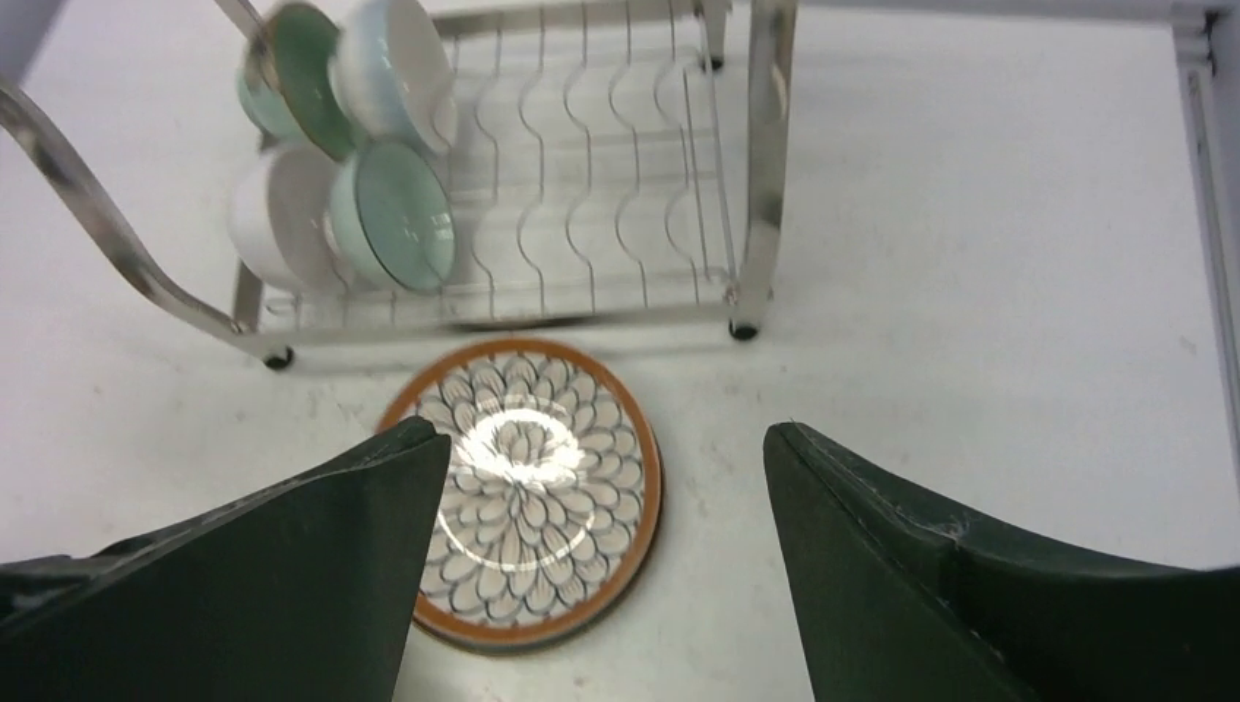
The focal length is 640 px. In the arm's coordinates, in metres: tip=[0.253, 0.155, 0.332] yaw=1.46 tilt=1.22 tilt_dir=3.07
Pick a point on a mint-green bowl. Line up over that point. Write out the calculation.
Mint-green bowl: at (389, 212)
Where the gripper would land: (650, 523)
Gap right in the picture ≈ -0.180 m
Gap up in the picture ≈ 0.210 m
Picture right, in the arm's axes = (cos(yaw), sin(yaw)) = (cos(1.46), sin(1.46)) = (0.111, 0.994)
Picture up, in the arm's axes = (-sin(yaw), cos(yaw)) = (-0.994, 0.111)
Move = gap right * picture right + gap up * picture up = -0.180 * (0.111, 0.994) + 0.210 * (-0.994, 0.111) = (-0.229, -0.156) m
Goal = tip + move = (0.253, 0.155) + (-0.229, -0.156) = (0.024, -0.001) m
Length of the move = sqrt((-0.229)^2 + (-0.156)^2) = 0.277 m
Lined up before the move (within 0.02 m)? 0.277 >= 0.02, so no
